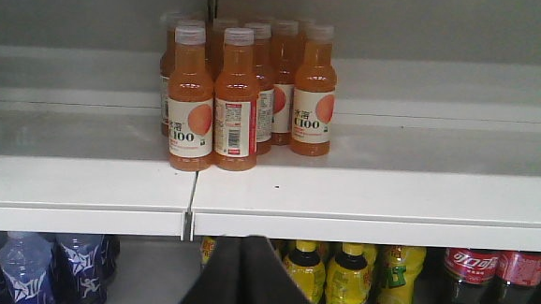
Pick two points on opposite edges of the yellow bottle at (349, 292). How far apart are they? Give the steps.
Real span ≈ 6.0 cm
Edge pixels: (326, 291), (367, 293)
Span in the image = sqrt((367 - 326)^2 + (293 - 291)^2) = 41 px
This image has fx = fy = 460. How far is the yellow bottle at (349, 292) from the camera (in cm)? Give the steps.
Distance from the camera = focal length * real span / span in the image = 460 * 6.0 / 41 = 67.3 cm
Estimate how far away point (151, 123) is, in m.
0.840
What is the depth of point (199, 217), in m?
0.570
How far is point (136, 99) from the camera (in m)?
0.868
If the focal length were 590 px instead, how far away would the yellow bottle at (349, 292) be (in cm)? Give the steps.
Distance from the camera = focal length * real span / span in the image = 590 * 6.0 / 41 = 86.3 cm
